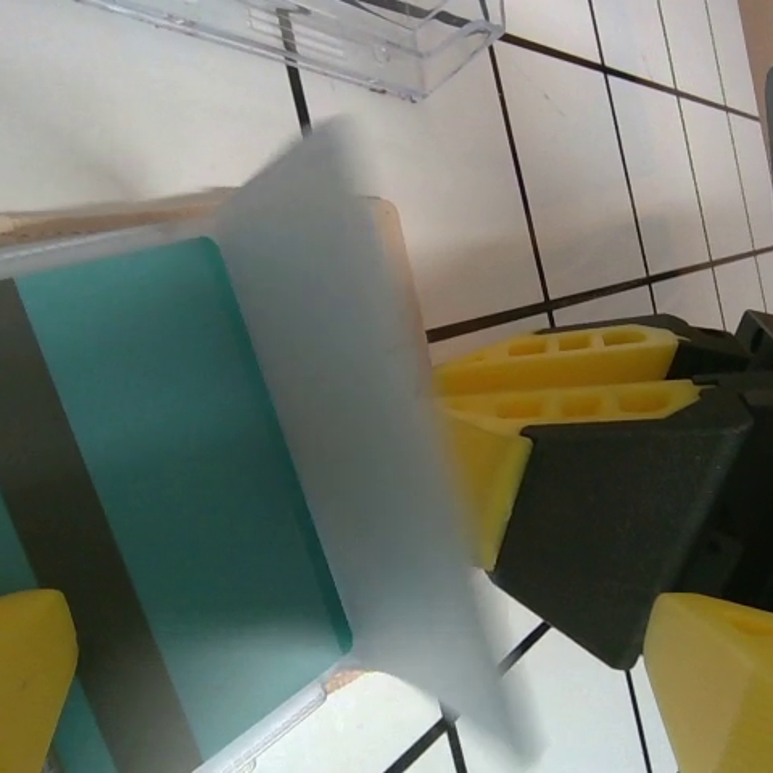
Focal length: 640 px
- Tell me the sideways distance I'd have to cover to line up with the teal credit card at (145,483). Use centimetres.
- About 3.7 centimetres left.
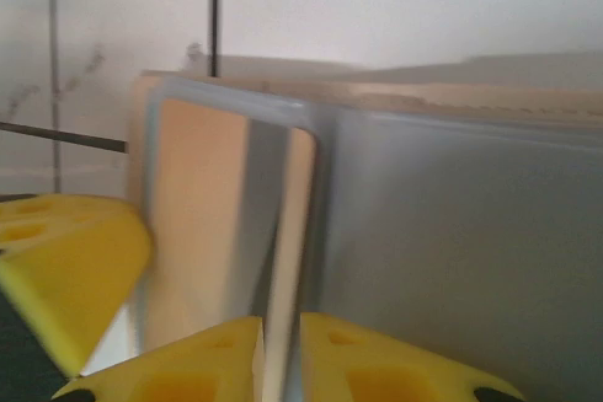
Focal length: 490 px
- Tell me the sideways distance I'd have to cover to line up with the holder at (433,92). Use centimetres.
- About 2.7 centimetres right.
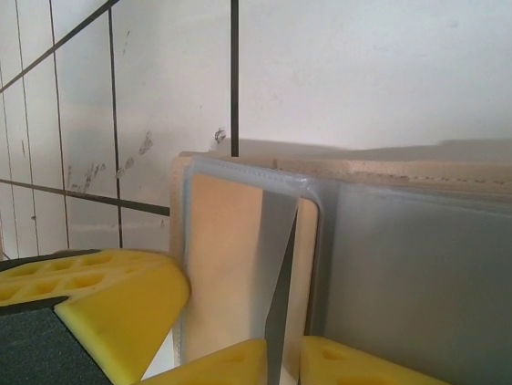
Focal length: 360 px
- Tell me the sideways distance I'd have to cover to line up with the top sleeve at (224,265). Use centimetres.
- About 1.9 centimetres left.
